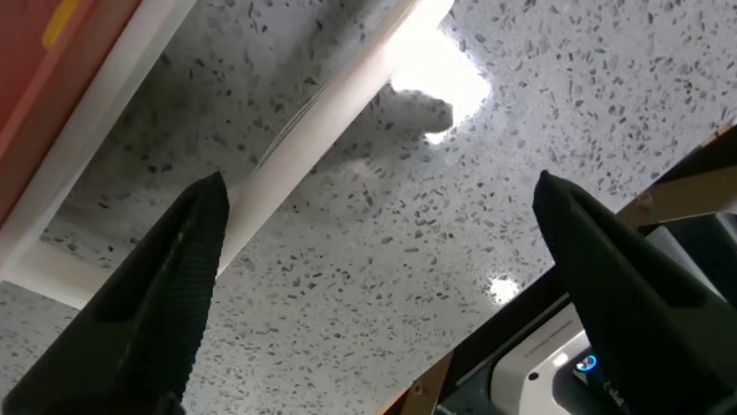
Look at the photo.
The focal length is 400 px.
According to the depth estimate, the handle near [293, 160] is 10.8 centimetres from the camera.
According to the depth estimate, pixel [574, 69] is 15.6 centimetres from the camera.
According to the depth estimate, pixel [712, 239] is 26.3 centimetres from the camera.
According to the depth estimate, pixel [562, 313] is 28.5 centimetres from the camera.
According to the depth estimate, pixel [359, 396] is 22.0 centimetres from the camera.
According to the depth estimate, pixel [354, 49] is 13.7 centimetres from the camera.
